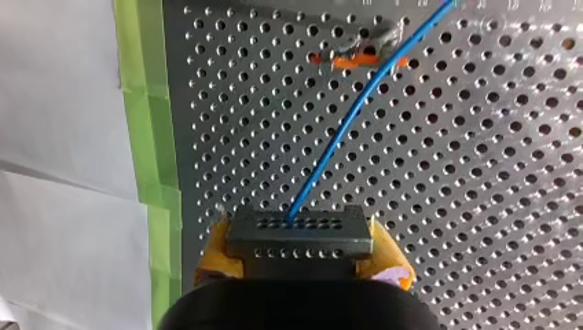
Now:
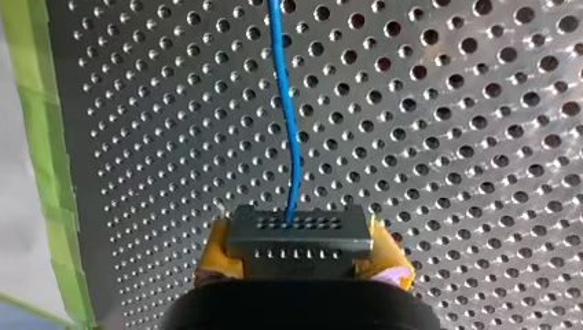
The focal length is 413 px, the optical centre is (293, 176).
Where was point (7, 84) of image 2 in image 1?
[141, 266]
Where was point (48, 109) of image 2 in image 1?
[172, 282]
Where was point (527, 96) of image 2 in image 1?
[504, 263]
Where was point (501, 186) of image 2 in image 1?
[501, 318]
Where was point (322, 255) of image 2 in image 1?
moved
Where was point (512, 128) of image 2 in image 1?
[499, 281]
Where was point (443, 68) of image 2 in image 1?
[448, 249]
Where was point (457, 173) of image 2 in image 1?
[470, 311]
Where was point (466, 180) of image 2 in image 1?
[477, 316]
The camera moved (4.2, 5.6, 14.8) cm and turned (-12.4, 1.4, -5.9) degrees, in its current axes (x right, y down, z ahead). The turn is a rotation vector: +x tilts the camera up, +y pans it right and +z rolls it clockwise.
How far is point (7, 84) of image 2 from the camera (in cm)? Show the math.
Match in image 1: (141, 266)
Lens distortion: small
Corrected for the turn = (141, 266) rotated by (12.4, -1.4, 5.9) degrees = (129, 159)
Shift in x = 129 - 7 = 122 px
Pixels from centre = 129 - 293 = -164 px
Depth = (focal length · move right - pixels from centre · move ahead) / shift = (413 · 4.2 - (-164) · 14.8) / 122 = (1734.6 - (-2427.2)) / 122 = 4161.8 / 122 = 34.1 cm
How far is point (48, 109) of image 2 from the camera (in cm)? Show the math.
Match in image 1: (172, 282)
Lens distortion: small
Corrected for the turn = (172, 282) rotated by (12.4, -1.4, 5.9) degrees = (159, 178)
Shift in x = 159 - 48 = 111 px
Pixels from centre = 159 - 293 = -134 px
Depth = (focal length · move right - pixels from centre · move ahead) / shift = (413 · 4.2 - (-134) · 14.8) / 111 = (1734.6 - (-1983.2)) / 111 = 3717.8 / 111 = 33.5 cm
